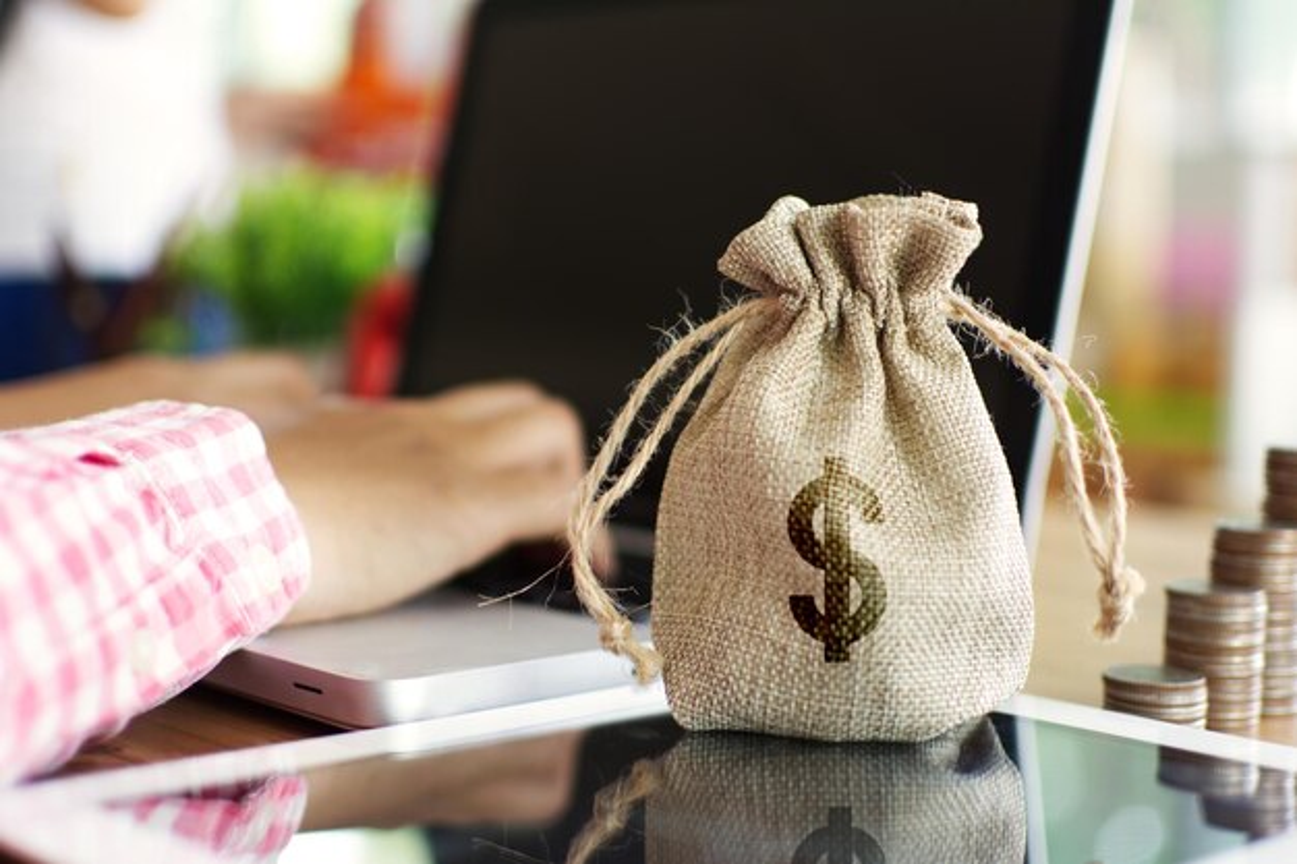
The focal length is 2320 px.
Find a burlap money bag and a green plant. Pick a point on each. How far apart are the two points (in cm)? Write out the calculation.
Burlap money bag: pixel (844, 490), depth ≈ 54.8 cm
Green plant: pixel (301, 251), depth ≈ 115.0 cm
Difference across the image ≈ 24.2 cm
Depth difference = 115.0 - 54.8 = 60.2 cm
Distance = sqrt(difference across the image^2 + depth difference^2) = sqrt(24.2^2 + 60.2^2) = 64.9 cm
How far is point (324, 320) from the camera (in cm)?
114.9
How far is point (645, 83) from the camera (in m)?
0.95
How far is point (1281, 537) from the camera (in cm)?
63.4
